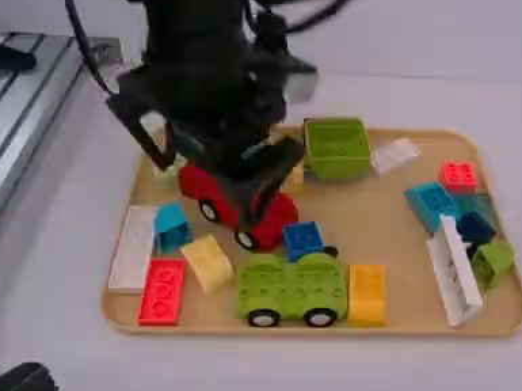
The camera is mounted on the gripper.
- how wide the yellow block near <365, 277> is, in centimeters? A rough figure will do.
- roughly 3 centimeters
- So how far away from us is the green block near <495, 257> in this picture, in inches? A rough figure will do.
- The camera is 19 inches from the green block near <495, 257>.
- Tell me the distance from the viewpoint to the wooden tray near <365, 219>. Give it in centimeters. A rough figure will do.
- Somewhere near 55 centimeters.
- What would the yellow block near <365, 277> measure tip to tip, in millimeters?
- It's 54 millimeters long.
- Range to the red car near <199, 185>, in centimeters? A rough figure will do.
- Roughly 53 centimeters.
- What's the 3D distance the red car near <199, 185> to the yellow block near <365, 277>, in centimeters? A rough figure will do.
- I'd say 19 centimeters.
